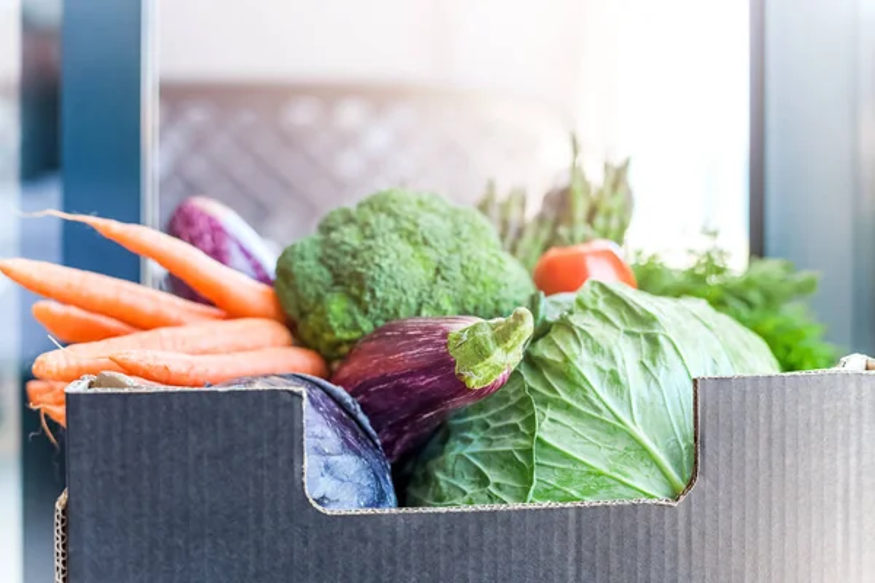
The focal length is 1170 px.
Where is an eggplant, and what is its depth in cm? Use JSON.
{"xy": [429, 372], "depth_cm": 61.0}
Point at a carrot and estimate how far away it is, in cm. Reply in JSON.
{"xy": [162, 341], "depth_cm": 68.8}
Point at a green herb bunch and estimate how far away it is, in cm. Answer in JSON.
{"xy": [751, 300], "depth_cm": 80.3}
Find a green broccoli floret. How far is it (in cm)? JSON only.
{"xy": [395, 268], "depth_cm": 68.4}
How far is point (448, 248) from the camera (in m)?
0.707
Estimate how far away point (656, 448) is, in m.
0.596
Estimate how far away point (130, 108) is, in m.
0.842
